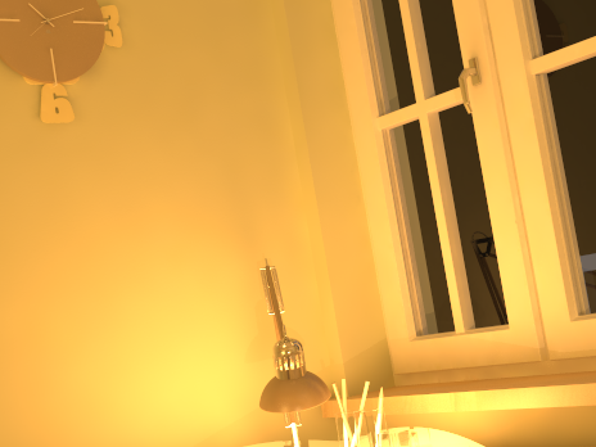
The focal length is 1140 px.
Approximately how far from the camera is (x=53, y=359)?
7.91 ft

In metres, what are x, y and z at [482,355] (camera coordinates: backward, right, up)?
(-2.54, 0.41, -0.30)

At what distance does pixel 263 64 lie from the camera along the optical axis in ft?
9.29

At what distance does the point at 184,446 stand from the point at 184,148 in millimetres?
677

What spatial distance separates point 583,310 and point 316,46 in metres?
0.99

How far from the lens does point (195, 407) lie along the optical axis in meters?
2.58

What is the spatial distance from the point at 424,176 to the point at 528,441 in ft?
2.33

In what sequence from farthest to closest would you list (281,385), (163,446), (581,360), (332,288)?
(332,288) > (163,446) > (581,360) > (281,385)

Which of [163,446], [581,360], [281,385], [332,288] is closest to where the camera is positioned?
[281,385]

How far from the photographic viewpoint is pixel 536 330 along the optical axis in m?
2.40

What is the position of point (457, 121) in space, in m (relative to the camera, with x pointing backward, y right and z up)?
(-2.58, 0.36, 0.23)

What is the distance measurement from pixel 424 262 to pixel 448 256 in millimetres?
109

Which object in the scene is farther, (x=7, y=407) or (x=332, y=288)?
(x=332, y=288)

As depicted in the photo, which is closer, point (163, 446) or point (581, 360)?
point (581, 360)

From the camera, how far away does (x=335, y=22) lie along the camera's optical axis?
2904 mm

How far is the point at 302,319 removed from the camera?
2.78 meters

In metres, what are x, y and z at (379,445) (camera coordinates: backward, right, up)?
(-2.42, 0.17, -0.47)

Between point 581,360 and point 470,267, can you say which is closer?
point 581,360

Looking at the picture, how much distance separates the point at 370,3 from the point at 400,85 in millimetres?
230

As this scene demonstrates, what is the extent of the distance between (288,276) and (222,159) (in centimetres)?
32

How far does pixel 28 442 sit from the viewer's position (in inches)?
92.6

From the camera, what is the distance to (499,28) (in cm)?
241

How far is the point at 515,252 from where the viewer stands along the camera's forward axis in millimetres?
2425
